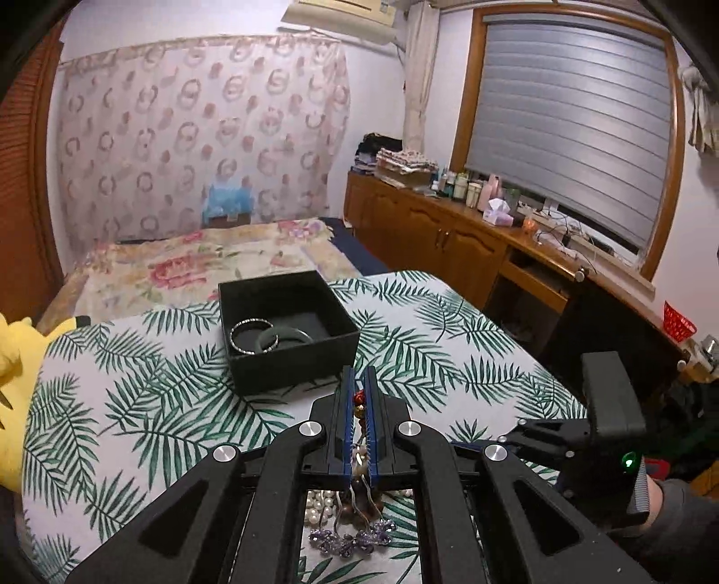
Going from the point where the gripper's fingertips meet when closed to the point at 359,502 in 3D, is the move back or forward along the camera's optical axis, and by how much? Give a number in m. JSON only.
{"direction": "forward", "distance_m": 0.037}

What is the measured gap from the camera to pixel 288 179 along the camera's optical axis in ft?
6.287

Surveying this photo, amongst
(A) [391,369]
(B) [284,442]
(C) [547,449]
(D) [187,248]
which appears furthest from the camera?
(D) [187,248]

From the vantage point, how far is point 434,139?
1808 mm

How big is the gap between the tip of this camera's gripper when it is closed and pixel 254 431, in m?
0.151

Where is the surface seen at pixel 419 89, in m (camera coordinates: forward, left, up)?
(1.620, -0.468, 1.675)

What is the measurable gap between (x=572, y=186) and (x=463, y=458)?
5.664 feet

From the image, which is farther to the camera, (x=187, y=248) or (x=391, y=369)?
(x=187, y=248)

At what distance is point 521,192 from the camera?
55.91 inches

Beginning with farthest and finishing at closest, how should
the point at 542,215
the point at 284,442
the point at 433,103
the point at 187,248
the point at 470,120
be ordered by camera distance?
the point at 433,103 > the point at 470,120 > the point at 542,215 > the point at 187,248 > the point at 284,442

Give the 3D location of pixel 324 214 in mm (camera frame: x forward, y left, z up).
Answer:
(2183, 286, 754)

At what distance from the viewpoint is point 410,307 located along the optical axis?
42.2 centimetres

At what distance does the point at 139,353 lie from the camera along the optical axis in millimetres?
251

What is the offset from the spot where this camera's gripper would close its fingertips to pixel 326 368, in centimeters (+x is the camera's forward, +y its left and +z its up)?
(14.6, 3.4, -2.9)

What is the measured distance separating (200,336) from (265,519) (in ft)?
1.024

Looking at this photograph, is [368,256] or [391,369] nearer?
[391,369]

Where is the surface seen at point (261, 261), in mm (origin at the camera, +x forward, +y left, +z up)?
(1083, 405, 181)

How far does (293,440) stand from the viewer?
7.1 cm

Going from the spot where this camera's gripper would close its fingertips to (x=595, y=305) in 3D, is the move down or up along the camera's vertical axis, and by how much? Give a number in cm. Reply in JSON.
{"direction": "up", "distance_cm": 3.6}

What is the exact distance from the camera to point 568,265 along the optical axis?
97.6 cm

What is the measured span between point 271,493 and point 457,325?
390mm

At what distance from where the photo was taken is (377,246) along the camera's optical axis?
79.37 inches

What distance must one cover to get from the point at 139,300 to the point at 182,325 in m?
0.690

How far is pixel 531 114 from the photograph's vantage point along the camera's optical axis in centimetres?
115.9

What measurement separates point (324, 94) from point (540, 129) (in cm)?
155.0

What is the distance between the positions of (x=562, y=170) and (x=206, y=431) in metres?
1.834
